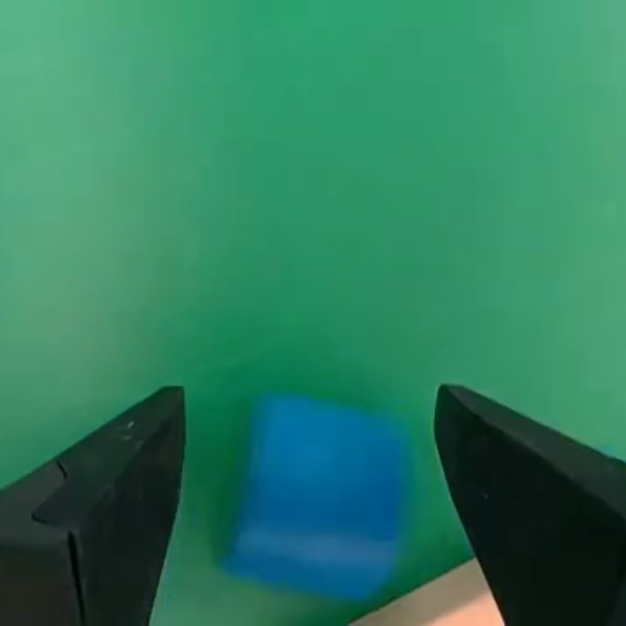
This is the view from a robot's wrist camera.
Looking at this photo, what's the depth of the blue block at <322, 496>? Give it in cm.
The depth is 11.9 cm.
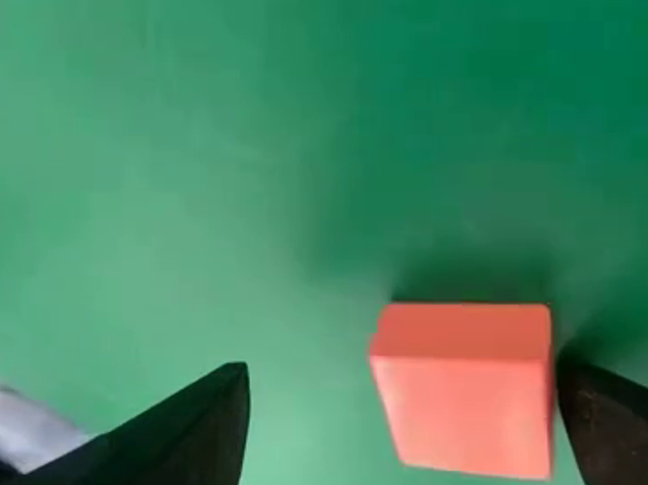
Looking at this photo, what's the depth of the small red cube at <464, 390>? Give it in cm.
The depth is 9.9 cm.
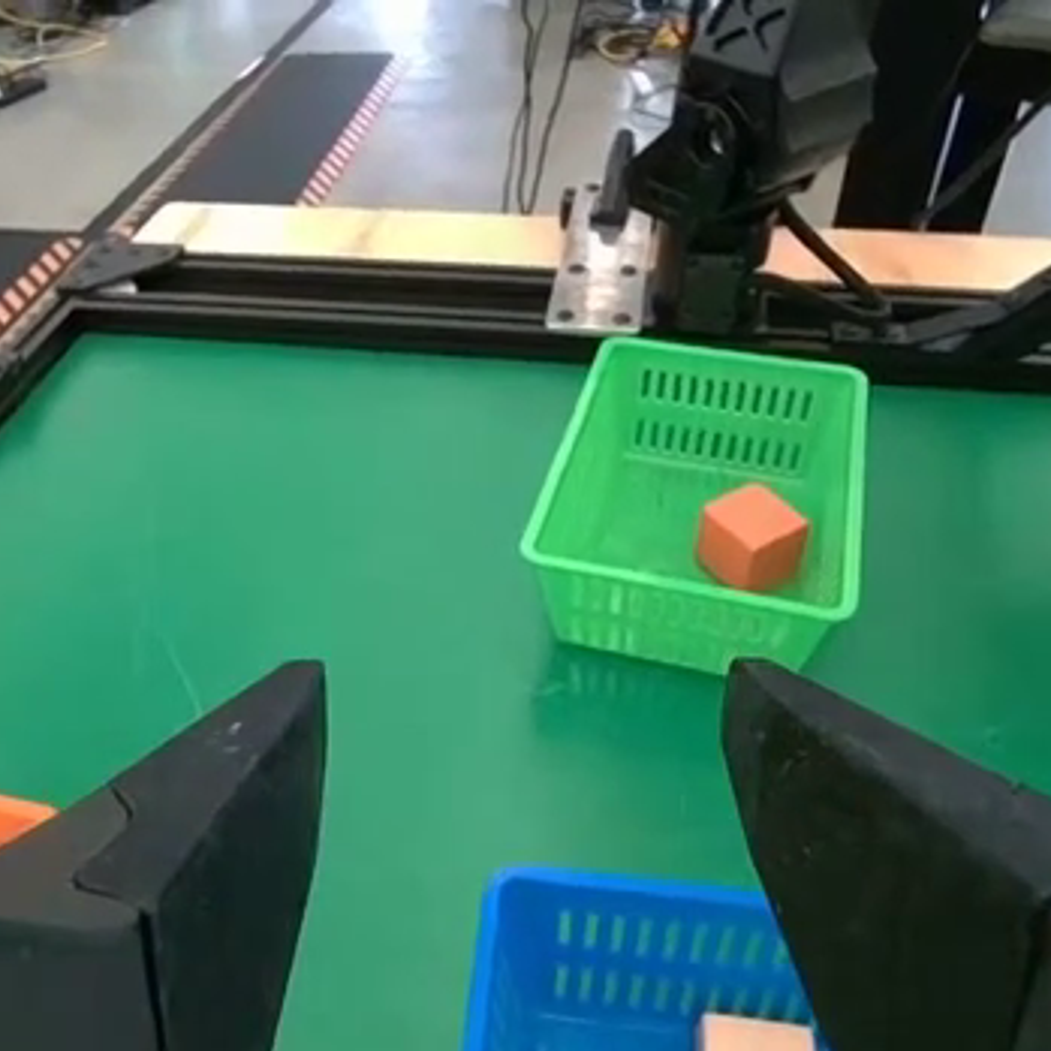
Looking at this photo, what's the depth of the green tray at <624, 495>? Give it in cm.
The depth is 44.0 cm.
